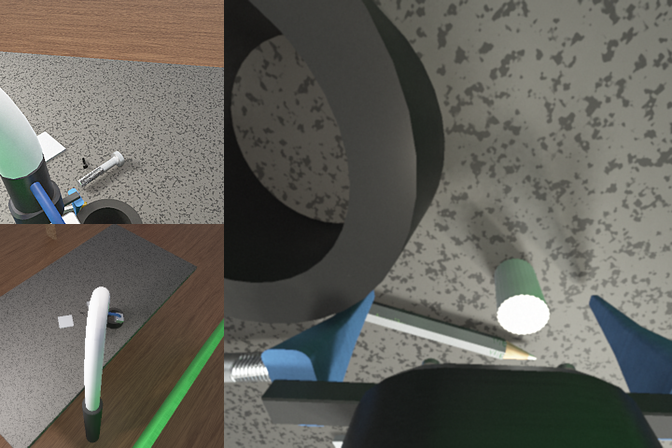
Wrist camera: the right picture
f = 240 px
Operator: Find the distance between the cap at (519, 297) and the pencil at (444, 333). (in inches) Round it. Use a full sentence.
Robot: The distance of the cap at (519, 297) from the pencil at (444, 333) is about 2 in.
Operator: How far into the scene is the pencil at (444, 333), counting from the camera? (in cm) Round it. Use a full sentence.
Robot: Along the camera's viewing axis, the pencil at (444, 333) is 13 cm out.
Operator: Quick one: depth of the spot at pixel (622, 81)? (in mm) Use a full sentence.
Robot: The estimated depth of the spot at pixel (622, 81) from the camera is 83 mm.
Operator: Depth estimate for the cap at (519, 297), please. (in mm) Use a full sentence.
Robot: The distance from the camera to the cap at (519, 297) is 93 mm.
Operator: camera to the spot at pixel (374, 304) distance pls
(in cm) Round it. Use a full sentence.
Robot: The spot at pixel (374, 304) lies at roughly 13 cm from the camera.
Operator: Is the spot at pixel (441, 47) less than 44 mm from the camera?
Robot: no
